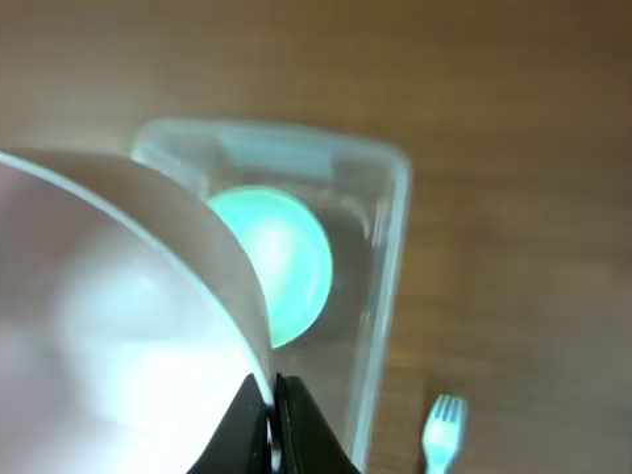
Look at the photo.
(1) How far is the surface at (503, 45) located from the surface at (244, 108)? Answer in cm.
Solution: Approximately 23.4 cm.
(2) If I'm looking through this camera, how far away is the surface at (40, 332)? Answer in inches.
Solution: Approximately 5.1 in.
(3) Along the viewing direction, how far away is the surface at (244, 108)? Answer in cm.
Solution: Approximately 39.8 cm.
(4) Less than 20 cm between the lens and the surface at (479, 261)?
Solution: Nope.
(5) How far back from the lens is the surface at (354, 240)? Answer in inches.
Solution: Approximately 14.7 in.
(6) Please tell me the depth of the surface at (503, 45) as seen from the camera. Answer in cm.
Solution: Approximately 37.9 cm.
